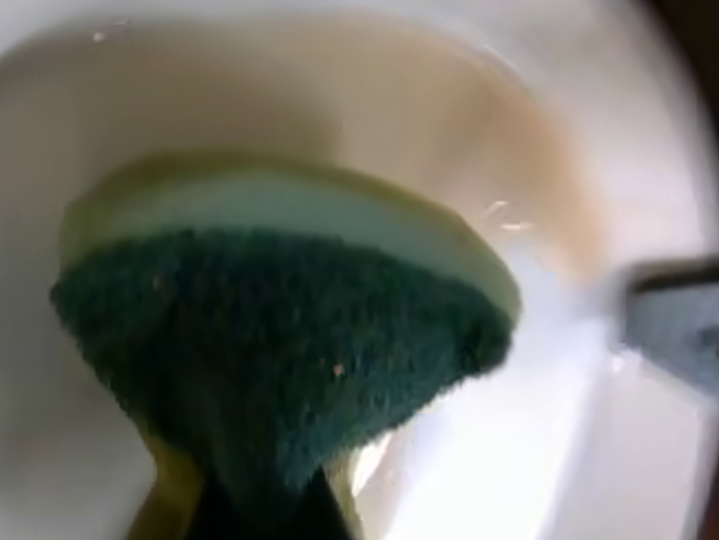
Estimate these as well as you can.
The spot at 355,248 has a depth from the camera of 8.8 cm.
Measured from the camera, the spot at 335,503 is 8.1 cm away.
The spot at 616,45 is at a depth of 15.5 cm.
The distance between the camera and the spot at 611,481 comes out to 19.0 cm.
